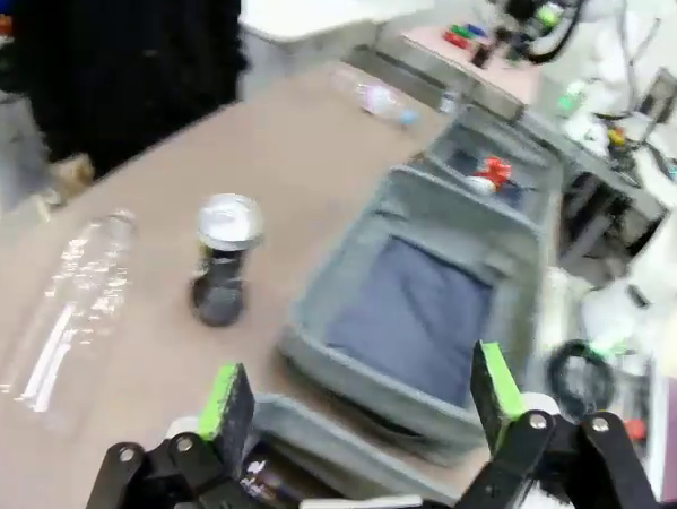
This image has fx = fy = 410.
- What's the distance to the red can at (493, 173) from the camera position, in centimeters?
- The red can at (493, 173) sits about 66.3 centimeters away.
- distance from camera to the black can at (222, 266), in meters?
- It's roughly 0.330 meters from the lens.
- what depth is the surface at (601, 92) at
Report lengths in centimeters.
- Approximately 134.2 centimeters.
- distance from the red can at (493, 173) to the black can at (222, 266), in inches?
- It comes to 20.3 inches.
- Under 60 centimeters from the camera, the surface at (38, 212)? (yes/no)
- No.
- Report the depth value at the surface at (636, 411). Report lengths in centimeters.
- Somewhere near 62.0 centimeters.
